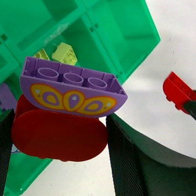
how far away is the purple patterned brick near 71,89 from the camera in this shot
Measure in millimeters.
112 millimeters
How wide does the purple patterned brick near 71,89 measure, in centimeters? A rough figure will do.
3 centimeters
